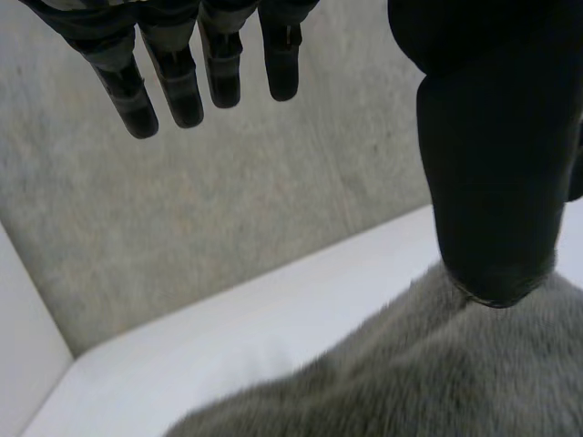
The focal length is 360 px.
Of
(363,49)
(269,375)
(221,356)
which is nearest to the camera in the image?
(269,375)

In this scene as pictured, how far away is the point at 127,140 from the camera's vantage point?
613 millimetres

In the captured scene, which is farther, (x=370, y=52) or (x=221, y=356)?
(x=370, y=52)

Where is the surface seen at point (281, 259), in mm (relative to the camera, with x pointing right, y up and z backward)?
(-22, -74, -704)

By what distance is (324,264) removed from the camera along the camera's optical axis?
637 millimetres

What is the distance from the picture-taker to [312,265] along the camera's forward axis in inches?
25.69

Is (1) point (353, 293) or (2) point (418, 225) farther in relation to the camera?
(2) point (418, 225)

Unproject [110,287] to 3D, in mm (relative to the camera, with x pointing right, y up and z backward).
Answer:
(-325, -118, -637)

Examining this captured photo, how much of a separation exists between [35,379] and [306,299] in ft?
1.33

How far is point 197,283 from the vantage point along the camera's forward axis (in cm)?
67.2

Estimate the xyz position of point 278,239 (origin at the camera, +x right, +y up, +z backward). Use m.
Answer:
(-0.027, -0.036, -0.698)

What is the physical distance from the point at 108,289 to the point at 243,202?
0.940 ft

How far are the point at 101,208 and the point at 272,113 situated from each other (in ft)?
1.14

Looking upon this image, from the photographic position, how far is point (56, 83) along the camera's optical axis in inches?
22.69

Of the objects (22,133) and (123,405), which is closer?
(123,405)

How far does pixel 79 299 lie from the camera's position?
62.7 cm

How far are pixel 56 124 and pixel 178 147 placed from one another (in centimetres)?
19.4

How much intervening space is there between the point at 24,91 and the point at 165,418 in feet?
1.80

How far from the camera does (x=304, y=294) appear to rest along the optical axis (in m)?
0.54

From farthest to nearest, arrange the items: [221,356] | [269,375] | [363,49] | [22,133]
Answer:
[363,49] → [22,133] → [221,356] → [269,375]

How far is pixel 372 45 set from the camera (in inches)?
27.21

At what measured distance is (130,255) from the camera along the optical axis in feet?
2.09

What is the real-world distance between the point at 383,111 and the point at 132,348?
627 millimetres
